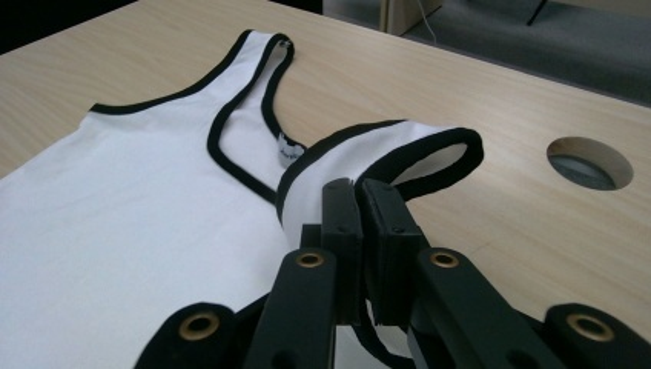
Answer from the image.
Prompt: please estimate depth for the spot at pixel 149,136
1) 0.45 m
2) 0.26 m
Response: 2

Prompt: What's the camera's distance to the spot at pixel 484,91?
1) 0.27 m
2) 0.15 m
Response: 1

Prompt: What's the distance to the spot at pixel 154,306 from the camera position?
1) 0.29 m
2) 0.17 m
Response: 2

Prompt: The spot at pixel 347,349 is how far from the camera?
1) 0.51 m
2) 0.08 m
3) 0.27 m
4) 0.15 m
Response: 4

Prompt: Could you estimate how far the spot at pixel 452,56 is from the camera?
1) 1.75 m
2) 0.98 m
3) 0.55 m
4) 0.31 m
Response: 4

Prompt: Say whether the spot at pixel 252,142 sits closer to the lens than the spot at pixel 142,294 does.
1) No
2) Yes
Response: 1

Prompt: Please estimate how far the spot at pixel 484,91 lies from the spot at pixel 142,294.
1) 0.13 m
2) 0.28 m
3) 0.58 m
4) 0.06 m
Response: 2

